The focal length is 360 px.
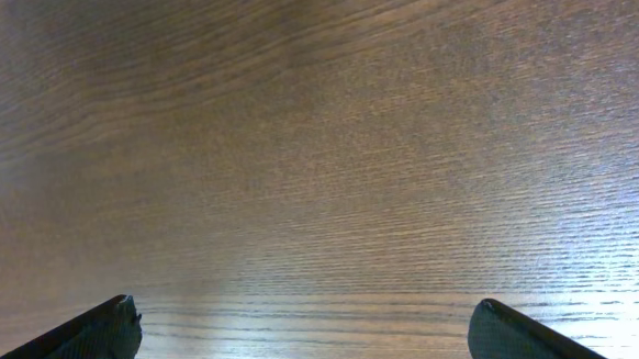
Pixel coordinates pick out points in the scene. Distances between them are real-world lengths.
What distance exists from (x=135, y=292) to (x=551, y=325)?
28.2cm

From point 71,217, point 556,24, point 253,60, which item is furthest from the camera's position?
point 71,217

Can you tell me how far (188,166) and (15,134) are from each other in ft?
0.537

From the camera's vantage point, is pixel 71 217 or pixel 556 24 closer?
pixel 556 24

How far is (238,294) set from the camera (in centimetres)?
24.4

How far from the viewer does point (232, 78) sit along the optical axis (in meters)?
0.207

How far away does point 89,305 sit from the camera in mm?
296

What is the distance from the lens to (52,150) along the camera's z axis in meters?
0.264

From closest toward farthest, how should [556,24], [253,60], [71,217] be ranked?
[556,24] < [253,60] < [71,217]

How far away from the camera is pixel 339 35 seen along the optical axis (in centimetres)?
18.4

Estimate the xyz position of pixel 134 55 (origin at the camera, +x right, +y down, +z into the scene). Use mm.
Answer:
(-118, -79, 222)

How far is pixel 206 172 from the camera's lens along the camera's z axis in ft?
0.747

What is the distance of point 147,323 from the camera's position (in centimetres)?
27.9

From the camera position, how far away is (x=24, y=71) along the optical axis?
0.253 meters

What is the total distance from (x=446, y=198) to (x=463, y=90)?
5.4 centimetres

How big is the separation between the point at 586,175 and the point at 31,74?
35.3 centimetres

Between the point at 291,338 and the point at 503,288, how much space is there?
0.446 feet

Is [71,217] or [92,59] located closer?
[92,59]

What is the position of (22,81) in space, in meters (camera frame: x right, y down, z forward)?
(-0.223, -0.073, 0.256)

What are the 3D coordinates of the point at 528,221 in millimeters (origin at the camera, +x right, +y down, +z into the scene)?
(103, 21, 179)

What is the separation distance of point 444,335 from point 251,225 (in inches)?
5.19

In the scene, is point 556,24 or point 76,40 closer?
point 556,24

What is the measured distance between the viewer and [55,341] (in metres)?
0.064
